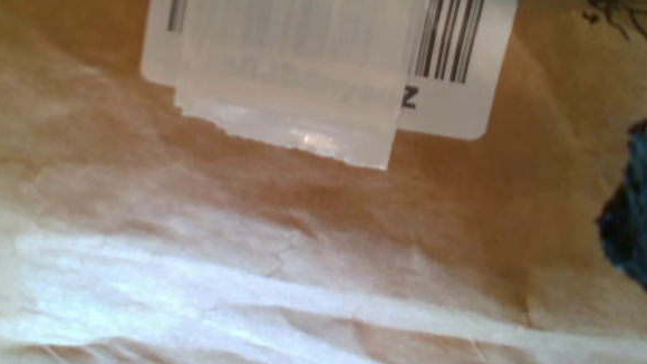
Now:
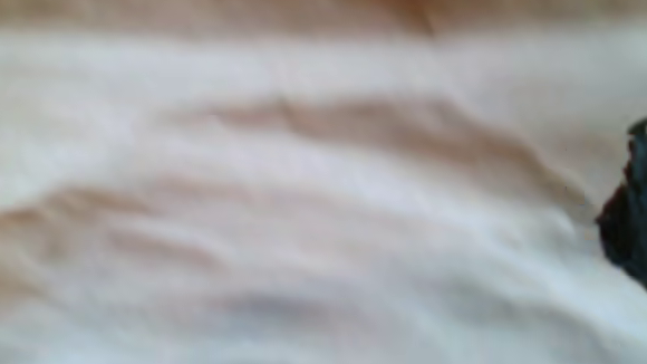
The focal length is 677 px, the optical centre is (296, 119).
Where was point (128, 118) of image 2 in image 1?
[195, 306]
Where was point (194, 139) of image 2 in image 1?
[257, 329]
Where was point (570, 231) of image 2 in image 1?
out of view
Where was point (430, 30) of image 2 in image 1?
[525, 316]
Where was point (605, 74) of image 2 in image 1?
out of view
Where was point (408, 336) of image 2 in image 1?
out of view
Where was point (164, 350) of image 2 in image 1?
out of view
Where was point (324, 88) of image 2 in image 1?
[402, 327]
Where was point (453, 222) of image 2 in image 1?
out of view
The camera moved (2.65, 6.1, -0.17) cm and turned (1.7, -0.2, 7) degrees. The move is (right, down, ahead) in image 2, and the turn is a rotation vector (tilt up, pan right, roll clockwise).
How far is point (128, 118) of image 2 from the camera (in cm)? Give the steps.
In image 1: (195, 306)
Lens distortion: small
Corrected for the turn = (195, 306) rotated by (-1.7, 0.2, -7) degrees = (221, 339)
Shift in y = 339 - 118 = 221 px
Pixels from centre = 339 - 119 = 220 px
Depth = (focal length * move down - pixels from centre * move ahead) / shift = (677 * 6.1 - 220 * (-0.17)) / 221 = (4129.7 - (-37.4)) / 221 = 4167.1 / 221 = 18.9 cm
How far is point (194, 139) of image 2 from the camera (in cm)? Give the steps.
In image 1: (257, 329)
Lens distortion: small
Corrected for the turn = (257, 329) rotated by (-1.7, 0.2, -7) degrees = (286, 354)
Shift in y = 354 - 139 = 215 px
Pixels from centre = 354 - 119 = 235 px
Depth = (focal length * move down - pixels from centre * move ahead) / shift = (677 * 6.1 - 235 * (-0.17)) / 215 = (4129.7 - (-39.95)) / 215 = 4169.65 / 215 = 19.4 cm
